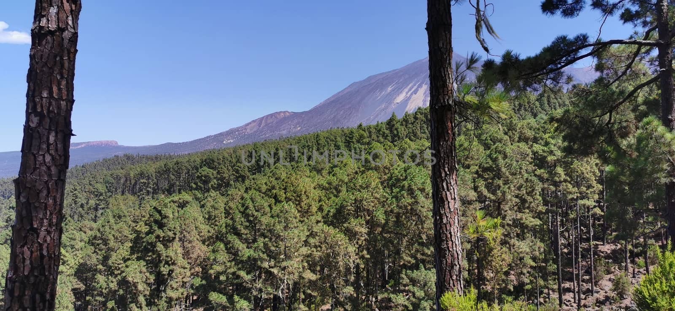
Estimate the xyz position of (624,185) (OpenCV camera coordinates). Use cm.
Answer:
(639, 68, 710)

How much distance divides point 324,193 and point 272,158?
1386 inches

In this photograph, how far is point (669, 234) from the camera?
4875mm

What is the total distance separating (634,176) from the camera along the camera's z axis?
5086 mm

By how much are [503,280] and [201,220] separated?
21466 mm

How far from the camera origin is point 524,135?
2883cm

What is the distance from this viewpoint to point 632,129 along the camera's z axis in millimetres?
5906

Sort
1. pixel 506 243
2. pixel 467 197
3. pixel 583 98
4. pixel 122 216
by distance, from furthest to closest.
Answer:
pixel 122 216, pixel 506 243, pixel 467 197, pixel 583 98

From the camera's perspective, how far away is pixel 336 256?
12797 millimetres

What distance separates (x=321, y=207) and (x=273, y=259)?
6.92 meters

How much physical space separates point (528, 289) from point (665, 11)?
17103 millimetres

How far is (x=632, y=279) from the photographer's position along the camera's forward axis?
1712cm

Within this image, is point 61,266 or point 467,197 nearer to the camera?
point 467,197

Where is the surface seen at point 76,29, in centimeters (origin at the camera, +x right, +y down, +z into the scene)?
(-170, -82, 207)

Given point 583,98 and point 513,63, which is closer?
point 513,63

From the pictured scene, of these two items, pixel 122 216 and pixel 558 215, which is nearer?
pixel 558 215

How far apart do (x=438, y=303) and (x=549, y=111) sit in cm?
6536

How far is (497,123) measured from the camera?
3107 millimetres

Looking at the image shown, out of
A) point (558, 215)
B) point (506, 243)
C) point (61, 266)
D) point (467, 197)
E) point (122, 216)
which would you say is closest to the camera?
point (467, 197)

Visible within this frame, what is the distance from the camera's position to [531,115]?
5516cm

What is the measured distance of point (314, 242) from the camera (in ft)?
44.3

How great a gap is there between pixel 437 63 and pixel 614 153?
15.1 ft

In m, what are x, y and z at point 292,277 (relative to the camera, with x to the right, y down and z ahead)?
(-1.76, 4.82, 12.58)
